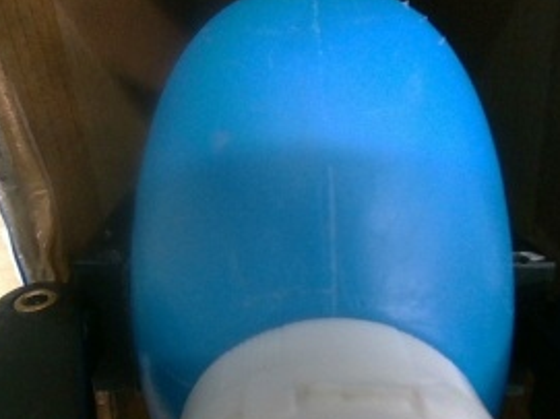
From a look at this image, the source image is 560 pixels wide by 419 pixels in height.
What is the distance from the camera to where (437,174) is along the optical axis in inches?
2.75

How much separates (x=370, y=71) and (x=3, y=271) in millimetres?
279

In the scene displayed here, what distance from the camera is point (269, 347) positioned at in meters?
0.062

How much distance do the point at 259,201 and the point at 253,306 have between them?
1.6 centimetres

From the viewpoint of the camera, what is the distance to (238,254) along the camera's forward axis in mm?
67

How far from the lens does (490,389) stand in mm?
73

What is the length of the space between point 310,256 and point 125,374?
0.044m

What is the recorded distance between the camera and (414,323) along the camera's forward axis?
2.63 inches

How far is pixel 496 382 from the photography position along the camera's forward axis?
0.075m

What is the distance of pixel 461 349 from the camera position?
0.228 ft

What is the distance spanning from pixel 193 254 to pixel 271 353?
19 mm

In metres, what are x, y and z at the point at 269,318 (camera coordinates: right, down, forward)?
(-0.002, 0.016, 0.066)

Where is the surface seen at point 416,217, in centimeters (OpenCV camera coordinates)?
(2.0, 0.1, 6.8)

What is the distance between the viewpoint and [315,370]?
0.185ft

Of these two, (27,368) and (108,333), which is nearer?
(27,368)

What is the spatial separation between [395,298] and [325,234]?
0.54 inches

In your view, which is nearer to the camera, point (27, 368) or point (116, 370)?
point (27, 368)

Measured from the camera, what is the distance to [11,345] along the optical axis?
0.063 m

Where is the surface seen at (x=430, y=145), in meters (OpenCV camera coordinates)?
(0.023, -0.010, 0.070)

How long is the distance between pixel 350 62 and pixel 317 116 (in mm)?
11
